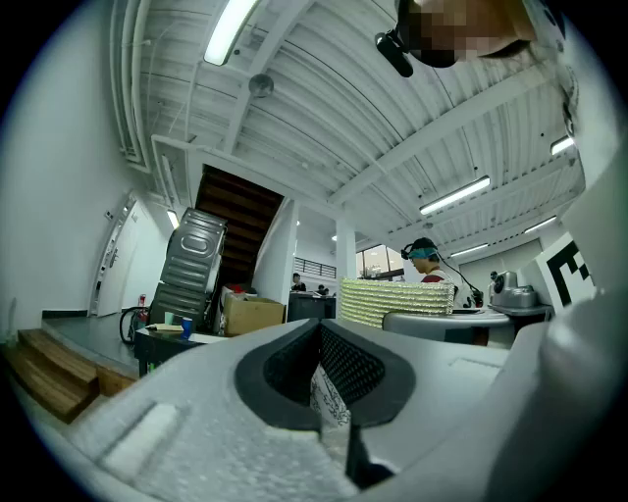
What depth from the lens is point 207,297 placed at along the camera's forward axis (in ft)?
4.08

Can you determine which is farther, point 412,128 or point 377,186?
point 377,186

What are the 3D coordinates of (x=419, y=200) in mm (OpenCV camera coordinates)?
(1797, -811, 2204)

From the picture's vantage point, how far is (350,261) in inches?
85.74

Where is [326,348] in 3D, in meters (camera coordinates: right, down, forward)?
(0.007, 0.073, 0.094)

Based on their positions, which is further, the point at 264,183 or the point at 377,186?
the point at 377,186

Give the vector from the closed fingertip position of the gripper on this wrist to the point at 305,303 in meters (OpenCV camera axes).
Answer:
(-0.145, 0.704, 1.795)

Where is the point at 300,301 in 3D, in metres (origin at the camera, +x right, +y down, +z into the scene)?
(-0.199, 0.718, 1.873)

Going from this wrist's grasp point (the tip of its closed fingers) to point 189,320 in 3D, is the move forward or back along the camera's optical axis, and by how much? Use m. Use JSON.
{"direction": "forward", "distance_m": 0.734}

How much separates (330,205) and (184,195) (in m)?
2.62

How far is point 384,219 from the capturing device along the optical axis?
288.4cm

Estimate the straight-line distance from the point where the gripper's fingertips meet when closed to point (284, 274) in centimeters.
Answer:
171.9

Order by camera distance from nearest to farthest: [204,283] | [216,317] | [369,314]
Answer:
[369,314] → [204,283] → [216,317]

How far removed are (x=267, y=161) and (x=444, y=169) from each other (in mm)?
2514

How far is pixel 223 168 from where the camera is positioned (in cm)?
157.8

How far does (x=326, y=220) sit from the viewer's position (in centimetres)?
332.2

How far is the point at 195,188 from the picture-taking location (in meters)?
1.85

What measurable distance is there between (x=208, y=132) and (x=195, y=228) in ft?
4.00

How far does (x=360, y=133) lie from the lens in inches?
55.63

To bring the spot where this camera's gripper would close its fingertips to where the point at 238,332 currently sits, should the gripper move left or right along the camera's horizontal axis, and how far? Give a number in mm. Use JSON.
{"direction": "left", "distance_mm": 682}

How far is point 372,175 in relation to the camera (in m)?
1.74

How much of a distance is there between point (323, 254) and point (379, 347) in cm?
434.3

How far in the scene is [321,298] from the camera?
2002 millimetres

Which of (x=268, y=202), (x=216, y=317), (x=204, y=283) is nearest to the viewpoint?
(x=204, y=283)

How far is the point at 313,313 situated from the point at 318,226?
2173mm

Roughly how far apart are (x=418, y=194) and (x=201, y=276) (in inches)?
126.61

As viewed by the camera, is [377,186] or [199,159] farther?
[377,186]
